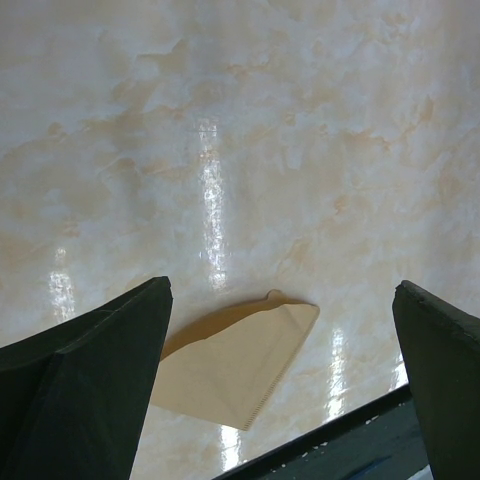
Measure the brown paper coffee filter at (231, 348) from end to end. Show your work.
Physical span ~ 9.5 cm
Endpoints: (190, 415), (261, 300)
Span in the image = sqrt((261 - 190)**2 + (415 - 300)**2) = 135 px
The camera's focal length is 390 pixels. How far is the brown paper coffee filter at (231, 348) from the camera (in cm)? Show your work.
Distance from the camera = focal length * physical span / span in the image = 390 * 9.5 / 135 = 27.4 cm
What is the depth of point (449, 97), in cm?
33.1
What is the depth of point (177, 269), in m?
0.246
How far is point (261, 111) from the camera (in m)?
0.246
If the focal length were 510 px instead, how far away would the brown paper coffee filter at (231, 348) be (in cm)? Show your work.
Distance from the camera = focal length * physical span / span in the image = 510 * 9.5 / 135 = 35.9 cm
